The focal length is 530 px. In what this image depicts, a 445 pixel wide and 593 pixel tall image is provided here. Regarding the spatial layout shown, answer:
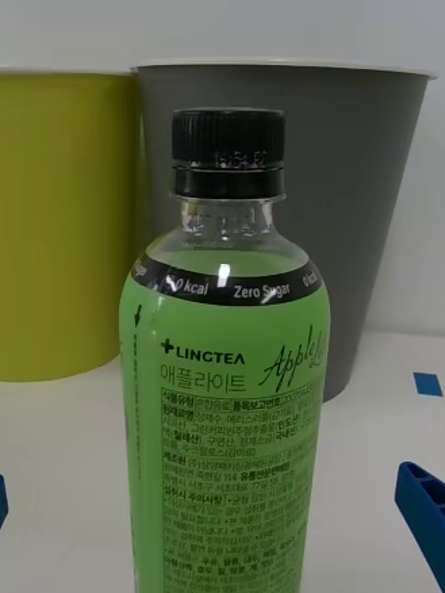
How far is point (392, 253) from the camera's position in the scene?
1.705 ft

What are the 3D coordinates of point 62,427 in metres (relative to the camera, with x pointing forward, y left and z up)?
(0.359, 0.111, -0.091)

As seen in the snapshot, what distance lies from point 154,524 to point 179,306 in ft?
0.23

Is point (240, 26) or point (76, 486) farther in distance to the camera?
point (240, 26)

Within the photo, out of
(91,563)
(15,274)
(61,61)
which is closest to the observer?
(91,563)

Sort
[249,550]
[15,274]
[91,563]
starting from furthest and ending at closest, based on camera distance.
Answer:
[15,274]
[91,563]
[249,550]

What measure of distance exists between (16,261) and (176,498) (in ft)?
0.91

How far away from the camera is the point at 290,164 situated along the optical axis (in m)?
0.31

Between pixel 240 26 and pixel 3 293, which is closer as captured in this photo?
pixel 3 293

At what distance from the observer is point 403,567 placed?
0.25 meters

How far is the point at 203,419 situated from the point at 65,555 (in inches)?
6.48

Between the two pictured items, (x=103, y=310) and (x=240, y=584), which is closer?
(x=240, y=584)

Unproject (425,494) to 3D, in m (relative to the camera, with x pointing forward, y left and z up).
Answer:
(0.124, -0.048, -0.047)

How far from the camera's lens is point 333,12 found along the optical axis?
0.46 metres

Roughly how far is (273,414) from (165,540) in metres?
0.06

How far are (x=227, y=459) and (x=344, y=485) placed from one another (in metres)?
0.20

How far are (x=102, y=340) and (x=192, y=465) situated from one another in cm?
31.1

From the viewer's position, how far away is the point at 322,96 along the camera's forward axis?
0.30m

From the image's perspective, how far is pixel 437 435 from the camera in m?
0.37

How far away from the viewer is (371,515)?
0.29 meters

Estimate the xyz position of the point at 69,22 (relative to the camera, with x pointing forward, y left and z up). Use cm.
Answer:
(49.3, 14.0, 24.9)

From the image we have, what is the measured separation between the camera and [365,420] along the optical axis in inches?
15.04

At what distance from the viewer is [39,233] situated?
0.38 metres
